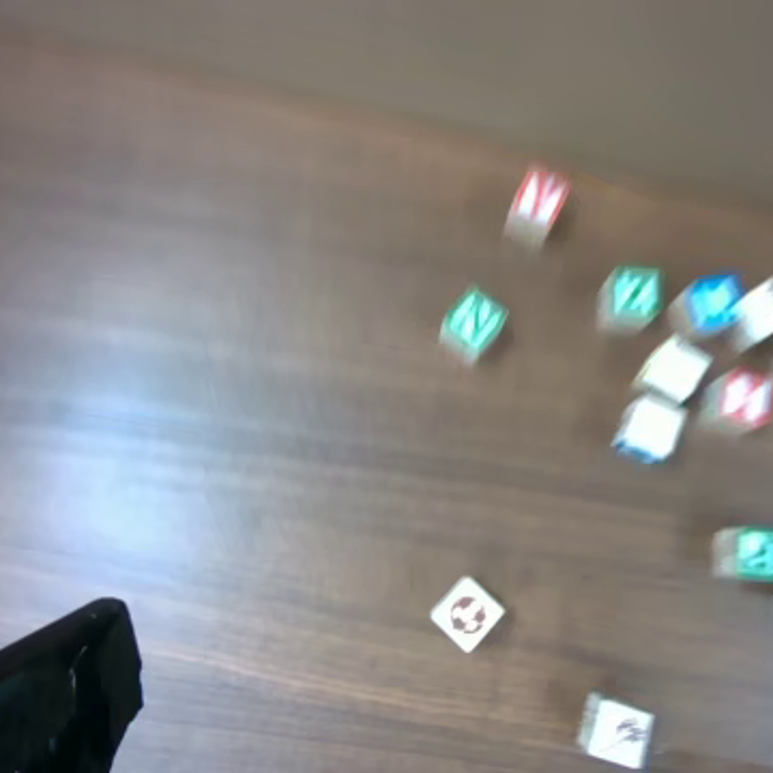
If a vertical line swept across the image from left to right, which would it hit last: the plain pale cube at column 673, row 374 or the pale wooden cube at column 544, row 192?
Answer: The plain pale cube.
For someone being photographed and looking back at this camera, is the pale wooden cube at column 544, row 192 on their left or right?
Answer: Left.
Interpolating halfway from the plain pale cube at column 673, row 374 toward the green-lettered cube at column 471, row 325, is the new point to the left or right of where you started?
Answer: Left.
